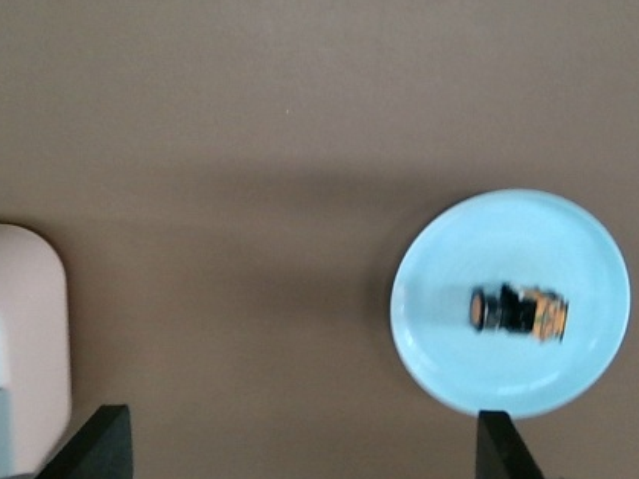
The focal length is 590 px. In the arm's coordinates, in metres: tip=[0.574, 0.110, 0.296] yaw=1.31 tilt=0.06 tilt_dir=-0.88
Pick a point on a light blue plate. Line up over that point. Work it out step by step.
Light blue plate: at (533, 238)
Going straight down, the gripper lands at: (343, 223)
Error right in the picture ≈ 0.147 m
Error up in the picture ≈ -0.012 m
Picture right, in the arm's axes = (cos(yaw), sin(yaw)) = (cos(1.31), sin(1.31)) = (0.258, 0.966)
Picture up, in the arm's axes = (-sin(yaw), cos(yaw)) = (-0.966, 0.258)
Move = error right × picture right + error up × picture up = 0.147 × (0.258, 0.966) + (-0.012) × (-0.966, 0.258) = (0.050, 0.139) m
Goal = tip + move = (0.574, 0.110) + (0.050, 0.139) = (0.624, 0.249) m
Distance to move = √(0.050² + 0.139²) = 0.148 m
Lined up before moving (within 0.02 m)? 0.148 ≥ 0.02, so no
